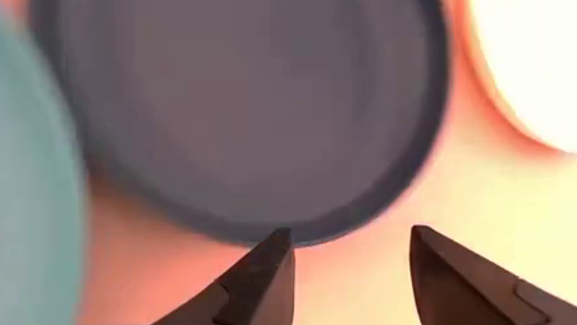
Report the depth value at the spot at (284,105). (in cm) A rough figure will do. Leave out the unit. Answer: 22
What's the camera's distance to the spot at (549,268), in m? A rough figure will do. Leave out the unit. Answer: 0.28
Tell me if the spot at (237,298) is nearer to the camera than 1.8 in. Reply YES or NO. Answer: NO
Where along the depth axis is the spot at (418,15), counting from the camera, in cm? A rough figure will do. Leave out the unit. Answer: 24
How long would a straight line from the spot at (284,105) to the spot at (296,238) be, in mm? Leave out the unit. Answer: 74
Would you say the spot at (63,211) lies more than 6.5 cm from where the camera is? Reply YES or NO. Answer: YES
